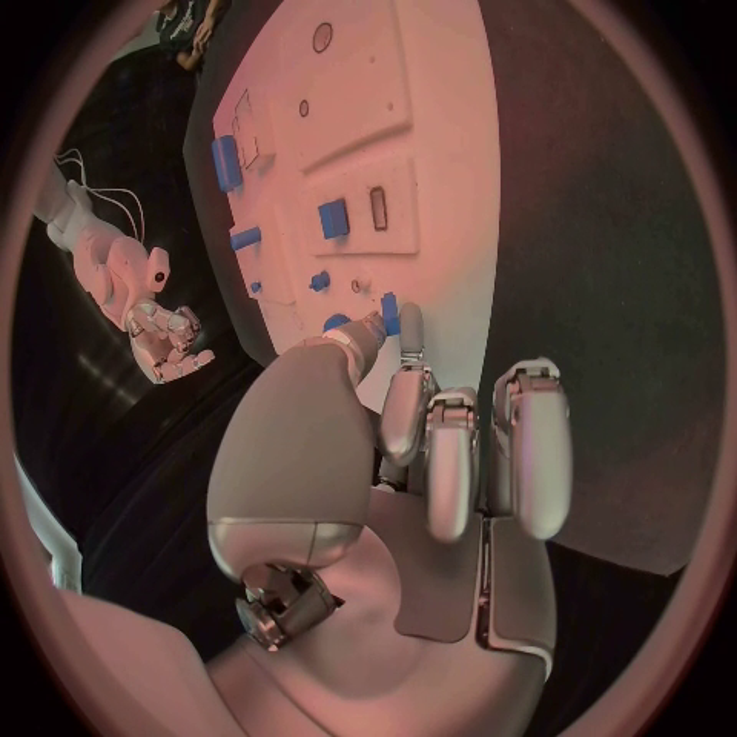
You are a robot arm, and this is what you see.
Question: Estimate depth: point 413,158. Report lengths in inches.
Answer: 4.1

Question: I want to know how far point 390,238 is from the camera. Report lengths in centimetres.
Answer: 13.7

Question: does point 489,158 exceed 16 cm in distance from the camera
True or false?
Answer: False

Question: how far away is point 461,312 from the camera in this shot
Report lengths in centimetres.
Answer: 13.7

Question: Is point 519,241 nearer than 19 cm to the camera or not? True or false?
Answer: True

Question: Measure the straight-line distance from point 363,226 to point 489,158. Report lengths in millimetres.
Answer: 97

